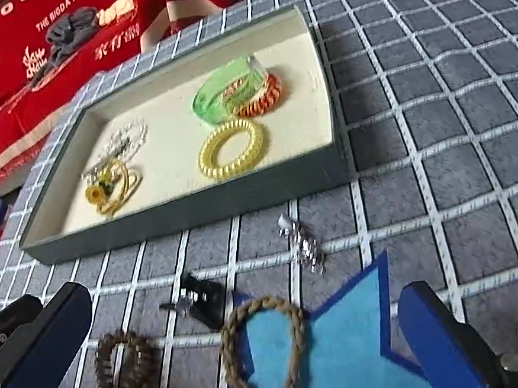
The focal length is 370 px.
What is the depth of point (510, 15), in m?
0.226
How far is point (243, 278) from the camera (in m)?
0.205
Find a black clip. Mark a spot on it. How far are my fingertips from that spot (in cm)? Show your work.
Where the fingertips would meet: pixel (246, 282), depth ≈ 12.9 cm
Black clip: pixel (202, 297), depth ≈ 19.3 cm
Ahead = object depth - fingertip depth = 19.3 - 12.9 = 6.4 cm
Right of the fingertips ≈ -2.4 cm
Down from the fingertips ≈ 2.7 cm
Distance = √(ahead² + right² + down²) = √(6.4² + (-2.4)² + 2.7²) = 7.3 cm
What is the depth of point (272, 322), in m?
0.178
